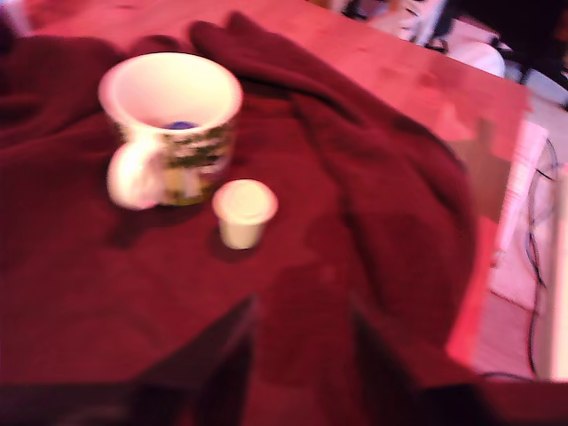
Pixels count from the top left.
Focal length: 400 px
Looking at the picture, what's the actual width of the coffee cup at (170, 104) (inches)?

3.0 inches.

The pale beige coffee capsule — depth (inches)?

10.3 inches.

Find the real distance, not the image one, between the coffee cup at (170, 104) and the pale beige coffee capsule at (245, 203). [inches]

4.3 inches.

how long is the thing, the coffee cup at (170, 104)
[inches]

4.3 inches.

